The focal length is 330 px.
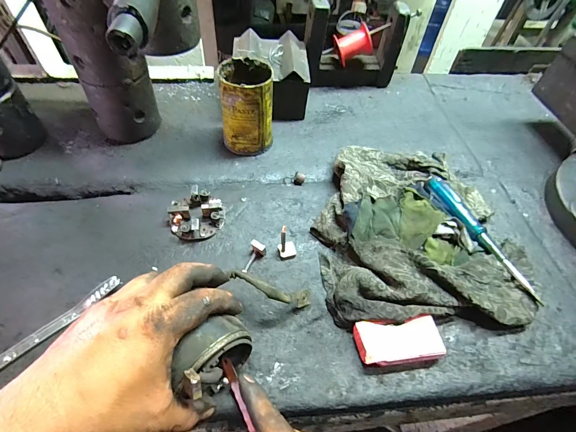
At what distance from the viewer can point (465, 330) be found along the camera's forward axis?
1.161 feet

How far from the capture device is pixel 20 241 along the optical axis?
0.40 meters

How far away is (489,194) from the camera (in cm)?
48.3

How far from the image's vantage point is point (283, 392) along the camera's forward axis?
0.31 meters

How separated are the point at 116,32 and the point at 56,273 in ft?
0.94

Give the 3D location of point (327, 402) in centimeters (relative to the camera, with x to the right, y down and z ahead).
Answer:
(3.7, 17.4, 30.6)

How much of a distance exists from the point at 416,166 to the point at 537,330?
249 mm

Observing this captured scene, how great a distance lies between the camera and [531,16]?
81.4 centimetres

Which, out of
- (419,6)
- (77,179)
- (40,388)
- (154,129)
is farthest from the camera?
(419,6)

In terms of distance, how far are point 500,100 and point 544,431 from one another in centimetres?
106.7

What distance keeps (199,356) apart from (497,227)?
407 mm

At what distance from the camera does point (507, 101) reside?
637 mm

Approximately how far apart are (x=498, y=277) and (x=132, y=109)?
51.0 centimetres

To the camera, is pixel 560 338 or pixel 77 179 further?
pixel 77 179

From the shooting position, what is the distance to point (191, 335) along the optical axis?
0.852 feet

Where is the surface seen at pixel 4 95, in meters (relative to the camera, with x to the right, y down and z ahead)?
(-0.358, -0.152, 0.413)

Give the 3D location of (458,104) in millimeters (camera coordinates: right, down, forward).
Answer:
(327, -215, 629)

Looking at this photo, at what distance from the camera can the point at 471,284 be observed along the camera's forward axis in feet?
1.18

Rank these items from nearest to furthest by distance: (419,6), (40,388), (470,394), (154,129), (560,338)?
(40,388)
(470,394)
(560,338)
(154,129)
(419,6)

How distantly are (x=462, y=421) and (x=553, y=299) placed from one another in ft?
0.75

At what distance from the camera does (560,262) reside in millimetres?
411

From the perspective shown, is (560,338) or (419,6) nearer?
(560,338)
